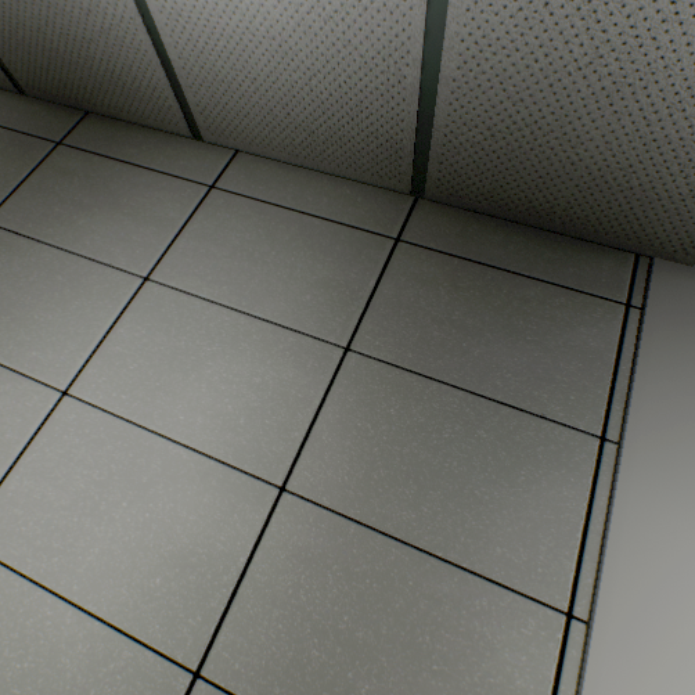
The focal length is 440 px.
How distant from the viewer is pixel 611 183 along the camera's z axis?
1.37m

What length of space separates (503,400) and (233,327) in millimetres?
926

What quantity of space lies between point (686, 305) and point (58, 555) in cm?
206

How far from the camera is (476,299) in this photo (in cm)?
153

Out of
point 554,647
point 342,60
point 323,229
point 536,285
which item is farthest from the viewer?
point 323,229

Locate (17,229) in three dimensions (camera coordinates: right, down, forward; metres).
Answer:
(-1.35, -0.48, 1.81)

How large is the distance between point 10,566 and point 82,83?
6.24 ft

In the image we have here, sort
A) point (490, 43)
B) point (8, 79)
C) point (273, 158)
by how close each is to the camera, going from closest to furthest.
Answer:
point (490, 43) < point (273, 158) < point (8, 79)

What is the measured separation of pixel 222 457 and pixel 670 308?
151 cm

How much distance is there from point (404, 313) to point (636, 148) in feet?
2.63

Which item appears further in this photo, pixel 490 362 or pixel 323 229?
pixel 323 229

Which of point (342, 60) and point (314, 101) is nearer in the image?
point (342, 60)

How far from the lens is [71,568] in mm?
1231

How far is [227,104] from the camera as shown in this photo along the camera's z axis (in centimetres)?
171

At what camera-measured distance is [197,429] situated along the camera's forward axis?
1386 millimetres

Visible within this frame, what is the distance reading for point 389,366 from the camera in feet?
4.73

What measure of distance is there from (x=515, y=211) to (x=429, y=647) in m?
1.40

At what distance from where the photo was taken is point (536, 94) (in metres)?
1.23

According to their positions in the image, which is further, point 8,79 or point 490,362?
point 8,79

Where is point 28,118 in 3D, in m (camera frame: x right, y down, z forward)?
(-1.52, -1.09, 2.12)

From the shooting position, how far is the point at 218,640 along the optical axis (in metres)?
1.13

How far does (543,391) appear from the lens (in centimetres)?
137

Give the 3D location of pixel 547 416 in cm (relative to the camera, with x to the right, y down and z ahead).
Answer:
(60, 21, 134)
